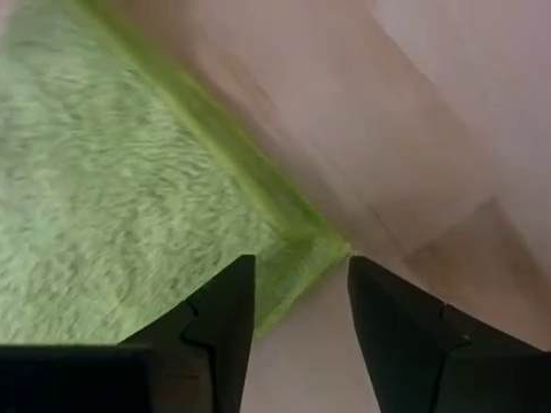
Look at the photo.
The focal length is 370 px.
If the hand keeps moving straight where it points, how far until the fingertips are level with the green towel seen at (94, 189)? 3.7 centimetres
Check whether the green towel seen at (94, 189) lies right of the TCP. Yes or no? No
